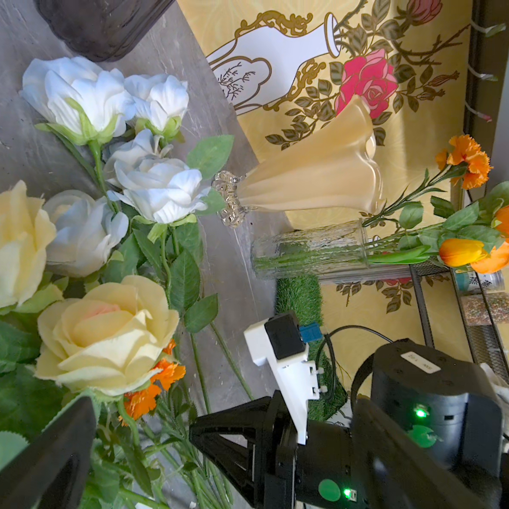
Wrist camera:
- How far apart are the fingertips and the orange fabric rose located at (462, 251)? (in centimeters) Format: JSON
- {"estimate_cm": 40.2}
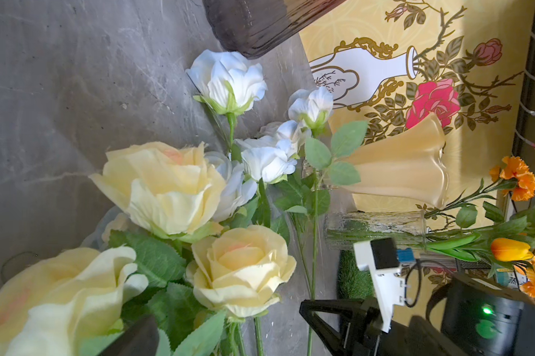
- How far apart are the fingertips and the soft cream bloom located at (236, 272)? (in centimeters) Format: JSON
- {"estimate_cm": 7.7}
